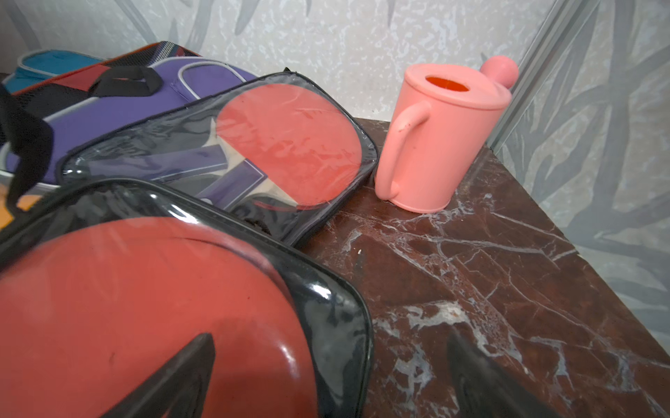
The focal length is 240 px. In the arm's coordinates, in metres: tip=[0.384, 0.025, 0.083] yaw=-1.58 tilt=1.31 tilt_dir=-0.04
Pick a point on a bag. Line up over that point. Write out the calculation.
Bag: at (164, 314)
Spot straight below the gripper: (322, 369)
Error right in the image ≈ -0.071 m
Error up in the image ≈ 0.009 m
Image right, in the arm's axes = (cos(yaw), sin(yaw)) = (cos(-1.58), sin(-1.58)) = (-0.009, -1.000)
Image up, in the arm's axes = (-sin(yaw), cos(yaw)) = (1.000, -0.009)
Move = error right · image right + error up · image up = -0.071 · (-0.009, -1.000) + 0.009 · (1.000, -0.009) = (0.010, 0.071) m
Goal = tip + move = (0.384, 0.025) + (0.010, 0.071) = (0.394, 0.096) m
Distance to move = √(0.010² + 0.071²) = 0.072 m
Lined up before the move (within 0.02 m)? 0.072 ≥ 0.02, so no
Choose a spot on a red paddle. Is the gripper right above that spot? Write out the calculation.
Red paddle: at (294, 153)
Spot straight below the gripper: (322, 369)
Error right in the image ≈ -0.036 m
Error up in the image ≈ 0.187 m
Image right, in the arm's axes = (cos(yaw), sin(yaw)) = (cos(-1.58), sin(-1.58)) = (-0.009, -1.000)
Image up, in the arm's axes = (-sin(yaw), cos(yaw)) = (1.000, -0.009)
Move = error right · image right + error up · image up = -0.036 · (-0.009, -1.000) + 0.187 · (1.000, -0.009) = (0.187, 0.034) m
Goal = tip + move = (0.384, 0.025) + (0.187, 0.034) = (0.571, 0.059) m
Distance to move = √(0.187² + 0.034²) = 0.190 m
Lined up (within 0.02 m)? 0.190 ≥ 0.02, so no
